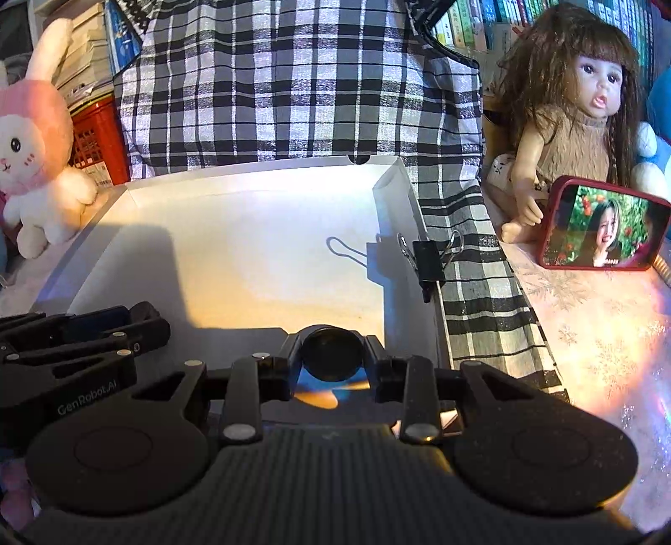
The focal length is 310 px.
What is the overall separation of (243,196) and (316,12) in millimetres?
200

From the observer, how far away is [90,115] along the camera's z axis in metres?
0.284

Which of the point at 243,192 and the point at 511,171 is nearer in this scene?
the point at 511,171

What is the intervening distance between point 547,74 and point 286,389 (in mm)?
300

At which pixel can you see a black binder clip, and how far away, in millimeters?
[427, 260], 175 millimeters

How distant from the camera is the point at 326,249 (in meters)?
0.236

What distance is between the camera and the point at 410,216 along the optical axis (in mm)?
217

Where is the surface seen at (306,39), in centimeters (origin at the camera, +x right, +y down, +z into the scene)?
(-2.4, -21.7, 24.1)

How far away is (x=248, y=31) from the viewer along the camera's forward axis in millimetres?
239

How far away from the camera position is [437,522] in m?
0.033

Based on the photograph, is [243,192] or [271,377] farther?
[243,192]

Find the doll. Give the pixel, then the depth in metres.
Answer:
(574,109), 0.190 metres

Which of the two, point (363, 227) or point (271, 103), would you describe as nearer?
point (363, 227)

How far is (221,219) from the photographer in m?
0.272

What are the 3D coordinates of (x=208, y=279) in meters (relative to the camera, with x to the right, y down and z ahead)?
(-0.092, 0.010, 0.222)

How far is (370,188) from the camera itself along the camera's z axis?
0.286m

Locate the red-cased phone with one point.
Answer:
(603, 227)

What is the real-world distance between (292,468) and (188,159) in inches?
12.72

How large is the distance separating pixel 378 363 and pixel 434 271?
0.088 meters

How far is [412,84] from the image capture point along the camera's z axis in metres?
0.257

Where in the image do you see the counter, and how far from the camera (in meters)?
(586,336), 0.163 meters
